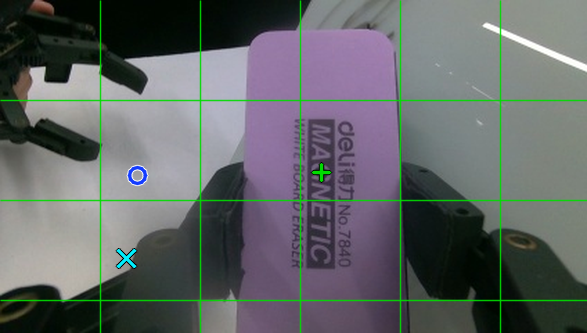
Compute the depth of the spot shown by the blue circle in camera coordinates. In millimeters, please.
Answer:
298 mm
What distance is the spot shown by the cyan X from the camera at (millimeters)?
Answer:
240 mm
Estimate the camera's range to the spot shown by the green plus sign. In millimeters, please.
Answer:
80 mm
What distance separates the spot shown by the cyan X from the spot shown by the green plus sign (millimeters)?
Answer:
225 mm
